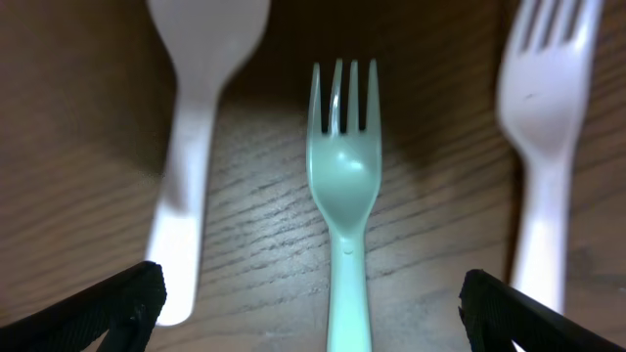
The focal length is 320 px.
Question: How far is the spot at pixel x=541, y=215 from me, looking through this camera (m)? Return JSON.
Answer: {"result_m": 0.117}

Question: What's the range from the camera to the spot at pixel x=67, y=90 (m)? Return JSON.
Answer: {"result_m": 0.104}

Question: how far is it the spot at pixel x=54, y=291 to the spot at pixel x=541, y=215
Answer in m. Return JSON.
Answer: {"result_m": 0.202}

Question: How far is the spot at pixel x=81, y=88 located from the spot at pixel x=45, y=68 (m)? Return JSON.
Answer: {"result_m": 0.012}

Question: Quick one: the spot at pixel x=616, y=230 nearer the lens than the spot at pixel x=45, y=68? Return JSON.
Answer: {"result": false}

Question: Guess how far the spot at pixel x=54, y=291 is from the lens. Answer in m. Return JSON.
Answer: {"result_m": 0.137}

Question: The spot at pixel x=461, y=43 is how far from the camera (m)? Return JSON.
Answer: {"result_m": 0.098}

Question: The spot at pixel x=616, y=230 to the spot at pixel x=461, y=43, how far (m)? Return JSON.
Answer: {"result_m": 0.099}

